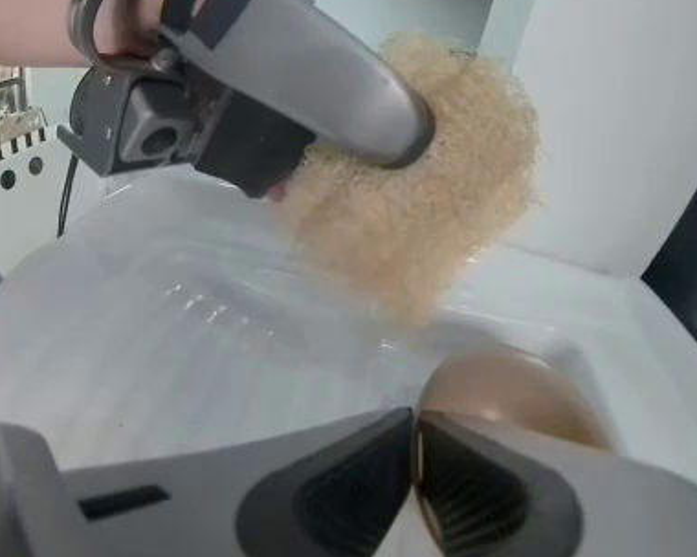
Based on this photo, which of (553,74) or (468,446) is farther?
(553,74)

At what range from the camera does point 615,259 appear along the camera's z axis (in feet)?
0.674

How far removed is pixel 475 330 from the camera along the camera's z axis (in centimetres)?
17.5

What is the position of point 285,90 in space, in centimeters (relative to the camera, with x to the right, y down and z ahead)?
(-2.4, -6.1, 8.4)

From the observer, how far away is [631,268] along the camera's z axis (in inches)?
8.01

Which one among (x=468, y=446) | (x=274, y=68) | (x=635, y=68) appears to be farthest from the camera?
(x=635, y=68)

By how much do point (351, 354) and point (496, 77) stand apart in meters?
0.183

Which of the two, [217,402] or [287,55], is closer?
[287,55]

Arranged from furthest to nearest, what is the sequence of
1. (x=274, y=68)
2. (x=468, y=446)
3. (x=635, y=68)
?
(x=635, y=68) → (x=274, y=68) → (x=468, y=446)

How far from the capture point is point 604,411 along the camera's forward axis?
0.360 feet

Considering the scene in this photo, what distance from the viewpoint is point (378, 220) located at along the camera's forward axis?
0.353 feet

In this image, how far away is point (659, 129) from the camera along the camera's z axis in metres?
0.125

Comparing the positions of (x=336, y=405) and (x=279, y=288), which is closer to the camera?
(x=336, y=405)

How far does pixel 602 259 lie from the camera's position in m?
0.210

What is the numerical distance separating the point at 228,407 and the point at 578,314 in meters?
0.264

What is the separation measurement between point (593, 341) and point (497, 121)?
172mm

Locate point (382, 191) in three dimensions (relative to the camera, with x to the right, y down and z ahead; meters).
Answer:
(0.012, -0.034, 0.104)

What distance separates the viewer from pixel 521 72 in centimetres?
14.9

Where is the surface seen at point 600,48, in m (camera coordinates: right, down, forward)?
(0.176, -0.182, 0.115)

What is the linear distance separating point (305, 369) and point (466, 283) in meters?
0.131

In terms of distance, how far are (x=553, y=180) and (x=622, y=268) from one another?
0.147 meters

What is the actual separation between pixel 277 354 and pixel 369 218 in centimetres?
13.4

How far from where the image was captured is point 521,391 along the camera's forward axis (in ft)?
0.382
